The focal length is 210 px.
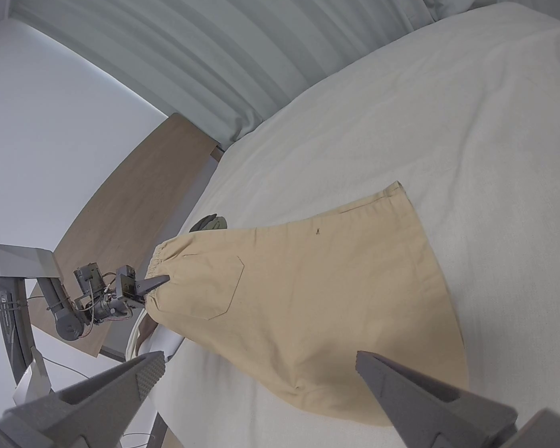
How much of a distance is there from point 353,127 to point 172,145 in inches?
45.27

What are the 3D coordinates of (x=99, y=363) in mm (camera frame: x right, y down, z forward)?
(-794, 601, 579)

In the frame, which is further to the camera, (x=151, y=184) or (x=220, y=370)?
(x=151, y=184)

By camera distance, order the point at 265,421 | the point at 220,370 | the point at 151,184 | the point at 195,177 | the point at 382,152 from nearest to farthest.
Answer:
the point at 265,421 < the point at 220,370 < the point at 382,152 < the point at 151,184 < the point at 195,177

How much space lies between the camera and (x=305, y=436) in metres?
0.154

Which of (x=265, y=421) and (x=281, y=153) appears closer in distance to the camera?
(x=265, y=421)

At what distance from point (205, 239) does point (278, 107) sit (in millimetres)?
1128

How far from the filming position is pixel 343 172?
1.290ft

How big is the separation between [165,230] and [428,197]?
3.726 feet

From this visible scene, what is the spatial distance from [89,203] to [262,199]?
2.939ft

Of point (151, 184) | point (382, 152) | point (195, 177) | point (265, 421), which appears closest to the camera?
point (265, 421)

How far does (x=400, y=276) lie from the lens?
0.206m

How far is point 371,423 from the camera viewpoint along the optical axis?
13.2 centimetres

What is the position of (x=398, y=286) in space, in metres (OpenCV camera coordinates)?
(0.130, 0.064, 0.203)

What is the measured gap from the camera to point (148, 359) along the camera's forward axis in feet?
0.224

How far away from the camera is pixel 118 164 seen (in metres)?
0.957

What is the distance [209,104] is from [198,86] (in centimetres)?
13.3

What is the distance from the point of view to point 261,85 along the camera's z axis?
111.9 centimetres

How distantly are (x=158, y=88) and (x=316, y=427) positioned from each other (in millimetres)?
1680

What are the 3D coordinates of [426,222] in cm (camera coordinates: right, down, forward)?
(17.3, -0.6, 22.0)

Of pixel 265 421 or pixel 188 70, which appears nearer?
pixel 265 421

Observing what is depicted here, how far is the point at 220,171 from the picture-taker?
1.153m

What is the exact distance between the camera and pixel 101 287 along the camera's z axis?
319 millimetres
